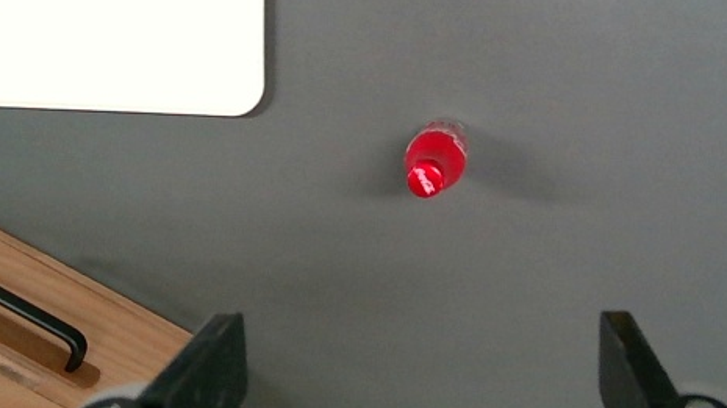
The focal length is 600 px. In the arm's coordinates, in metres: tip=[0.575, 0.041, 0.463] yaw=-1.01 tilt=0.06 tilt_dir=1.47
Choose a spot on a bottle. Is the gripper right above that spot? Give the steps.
Bottle: at (433, 163)
Where the gripper would land: (468, 124)
Gap right in the image ≈ -0.022 m
Gap up in the image ≈ -0.011 m
Image right, in the arm's axes = (cos(yaw), sin(yaw)) = (cos(-1.01), sin(-1.01)) = (0.532, -0.847)
Image up, in the arm's axes = (-sin(yaw), cos(yaw)) = (0.847, 0.532)
Move = gap right × image right + gap up × image up = -0.022 × (0.532, -0.847) + (-0.011) × (0.847, 0.532) = (-0.021, 0.013) m
Target = tip + move = (0.575, 0.041) + (-0.021, 0.013) = (0.554, 0.054) m
Distance to move = √((-0.021)² + 0.013²) = 0.025 m
Lined up (within 0.02 m)? 0.025 ≥ 0.02, so no
